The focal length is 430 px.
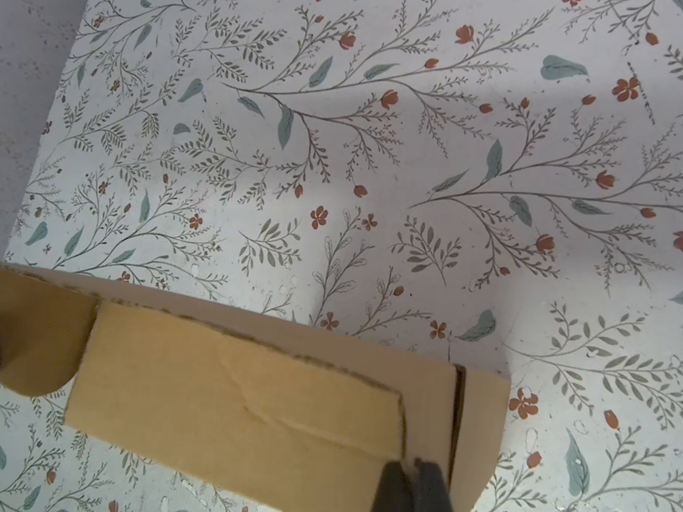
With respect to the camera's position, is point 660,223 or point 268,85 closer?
point 660,223

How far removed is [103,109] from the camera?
20.39 inches

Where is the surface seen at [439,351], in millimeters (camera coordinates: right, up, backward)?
(67, -60, -282)

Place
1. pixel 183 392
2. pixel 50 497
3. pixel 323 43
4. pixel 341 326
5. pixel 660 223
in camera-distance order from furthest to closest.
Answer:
pixel 50 497 > pixel 323 43 > pixel 341 326 > pixel 660 223 > pixel 183 392

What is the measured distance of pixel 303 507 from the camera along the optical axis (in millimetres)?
139

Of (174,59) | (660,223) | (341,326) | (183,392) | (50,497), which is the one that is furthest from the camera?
(174,59)

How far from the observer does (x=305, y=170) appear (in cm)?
36.8

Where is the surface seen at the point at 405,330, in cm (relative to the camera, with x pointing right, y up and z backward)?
(4.6, -4.8, -29.7)

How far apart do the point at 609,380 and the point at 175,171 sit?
40.3 centimetres

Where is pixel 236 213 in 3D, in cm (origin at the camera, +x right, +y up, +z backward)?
(-8.7, 3.5, -39.4)

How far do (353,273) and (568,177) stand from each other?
0.542 ft

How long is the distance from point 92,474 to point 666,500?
16.83 inches

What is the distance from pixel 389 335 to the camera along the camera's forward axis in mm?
301

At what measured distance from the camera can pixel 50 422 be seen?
443mm

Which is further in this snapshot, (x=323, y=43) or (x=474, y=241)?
(x=323, y=43)

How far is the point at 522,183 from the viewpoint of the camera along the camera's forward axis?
0.278 m

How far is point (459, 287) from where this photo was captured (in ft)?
0.933

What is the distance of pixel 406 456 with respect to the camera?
95mm

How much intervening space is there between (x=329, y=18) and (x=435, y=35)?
0.109 meters

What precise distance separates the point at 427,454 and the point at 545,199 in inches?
8.43

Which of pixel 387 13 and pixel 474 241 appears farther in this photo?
pixel 387 13

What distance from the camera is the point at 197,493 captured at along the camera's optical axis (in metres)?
0.349

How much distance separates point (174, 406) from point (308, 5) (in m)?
0.367
